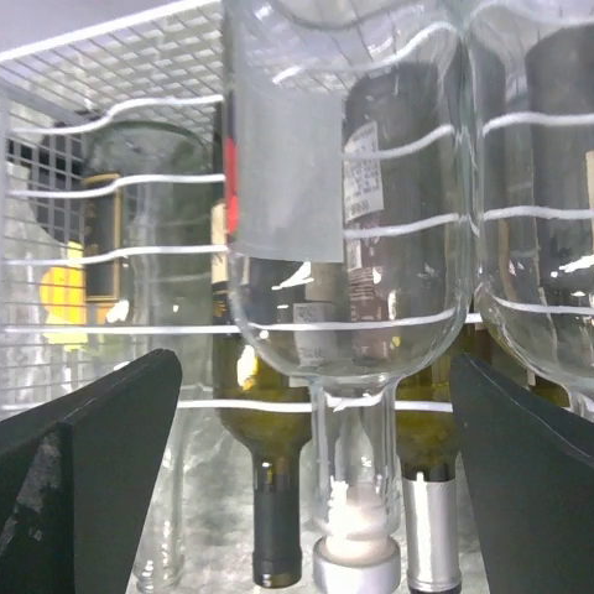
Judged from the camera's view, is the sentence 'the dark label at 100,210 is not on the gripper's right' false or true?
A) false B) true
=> B) true
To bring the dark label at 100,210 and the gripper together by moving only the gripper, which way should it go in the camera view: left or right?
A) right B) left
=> B) left
